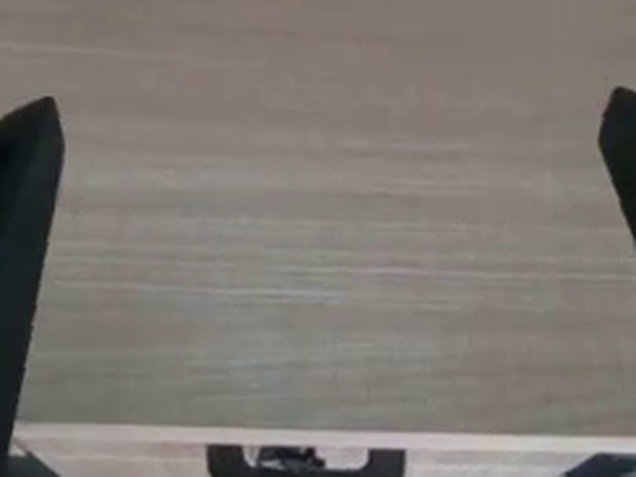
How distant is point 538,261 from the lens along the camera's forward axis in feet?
1.383

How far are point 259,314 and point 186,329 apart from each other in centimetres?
3.4

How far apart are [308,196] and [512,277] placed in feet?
0.346

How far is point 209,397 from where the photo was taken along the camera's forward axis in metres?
0.381

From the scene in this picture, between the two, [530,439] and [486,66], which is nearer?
[530,439]

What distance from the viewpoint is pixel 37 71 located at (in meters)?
0.449

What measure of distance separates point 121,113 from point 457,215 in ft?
0.596

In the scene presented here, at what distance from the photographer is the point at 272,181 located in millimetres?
430

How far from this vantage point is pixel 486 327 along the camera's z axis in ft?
1.329

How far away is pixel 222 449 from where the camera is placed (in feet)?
1.445

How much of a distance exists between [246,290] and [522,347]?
0.426 ft

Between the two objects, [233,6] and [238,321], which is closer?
[238,321]

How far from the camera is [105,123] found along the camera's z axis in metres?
0.438

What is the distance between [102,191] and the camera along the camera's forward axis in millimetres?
421

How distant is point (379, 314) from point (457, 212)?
2.68 inches

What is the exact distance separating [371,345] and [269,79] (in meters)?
0.156

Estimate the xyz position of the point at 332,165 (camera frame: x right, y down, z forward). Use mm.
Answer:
(6, -38, 436)

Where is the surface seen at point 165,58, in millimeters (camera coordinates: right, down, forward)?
(-85, -100, 460)

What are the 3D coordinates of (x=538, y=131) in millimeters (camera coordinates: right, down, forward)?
(115, -57, 453)

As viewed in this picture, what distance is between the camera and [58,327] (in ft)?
1.276
